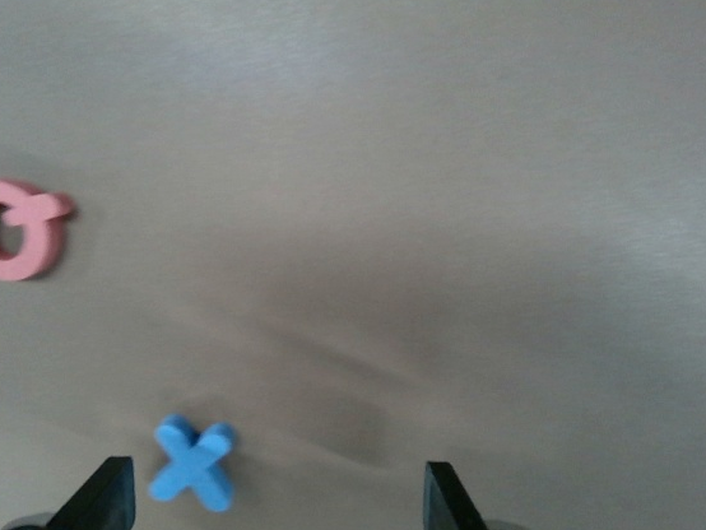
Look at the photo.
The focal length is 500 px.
- How far would my fingertips travel in a straight line to get to the pink letter @ x=7, y=228 in cm? Round it. Digits only.
= 12
